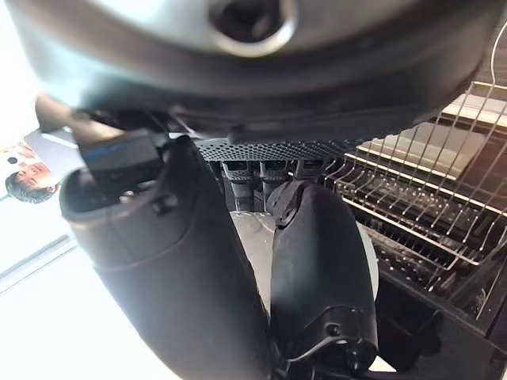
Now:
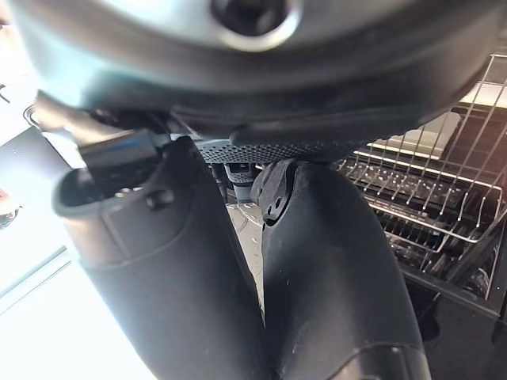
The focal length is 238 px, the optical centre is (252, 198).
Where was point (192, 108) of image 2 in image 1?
on the gripper
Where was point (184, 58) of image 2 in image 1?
moved
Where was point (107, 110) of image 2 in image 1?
on the gripper
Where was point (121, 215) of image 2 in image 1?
moved
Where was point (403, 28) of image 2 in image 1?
on the gripper
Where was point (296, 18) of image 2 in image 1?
moved
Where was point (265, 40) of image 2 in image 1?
moved
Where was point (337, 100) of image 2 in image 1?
on the gripper
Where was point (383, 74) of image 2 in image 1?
on the gripper
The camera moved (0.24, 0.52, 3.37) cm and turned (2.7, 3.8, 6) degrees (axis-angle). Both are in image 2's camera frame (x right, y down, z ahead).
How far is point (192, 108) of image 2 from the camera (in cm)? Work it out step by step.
Same point in image 1: it moves with the camera, so can't triangulate
Depth ≈ 5.4 cm
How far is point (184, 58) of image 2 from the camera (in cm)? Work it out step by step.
Same point in image 1: it moved, so can't triangulate
Depth ≈ 4.5 cm
